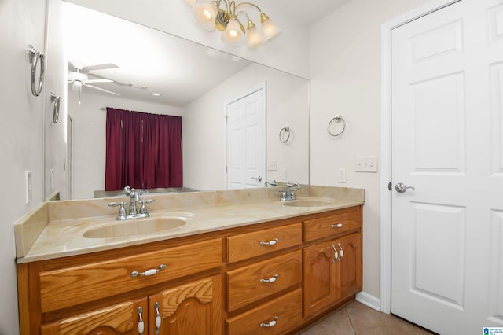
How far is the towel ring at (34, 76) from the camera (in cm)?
86.1
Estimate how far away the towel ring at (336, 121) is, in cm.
204.5
